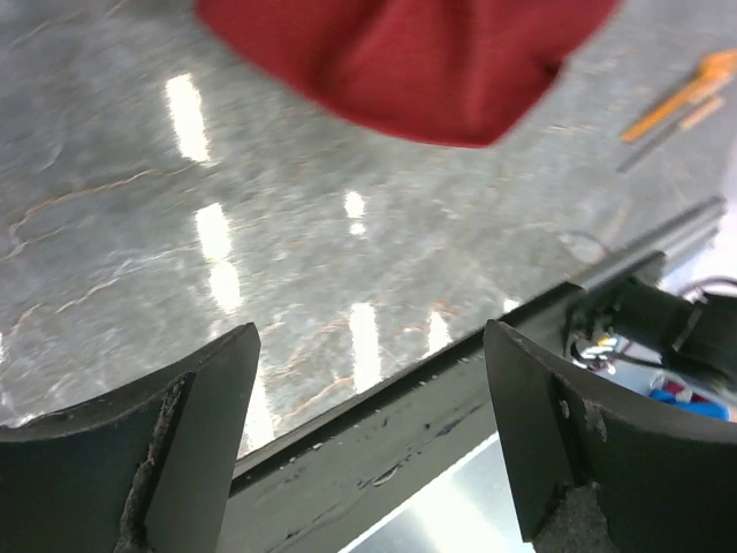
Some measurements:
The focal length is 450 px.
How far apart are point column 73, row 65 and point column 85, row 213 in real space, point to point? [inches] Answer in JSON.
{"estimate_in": 1.9}
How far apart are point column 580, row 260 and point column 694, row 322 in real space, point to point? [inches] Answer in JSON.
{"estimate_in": 4.7}
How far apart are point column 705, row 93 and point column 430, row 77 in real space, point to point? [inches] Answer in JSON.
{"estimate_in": 15.1}
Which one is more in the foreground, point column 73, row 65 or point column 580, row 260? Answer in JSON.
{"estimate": "point column 73, row 65"}
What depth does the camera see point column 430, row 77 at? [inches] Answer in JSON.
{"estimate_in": 8.9}
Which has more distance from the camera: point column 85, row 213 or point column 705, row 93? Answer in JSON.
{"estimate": "point column 705, row 93"}
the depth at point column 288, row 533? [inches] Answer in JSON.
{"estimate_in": 11.6}
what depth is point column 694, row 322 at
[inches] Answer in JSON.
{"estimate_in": 16.3}
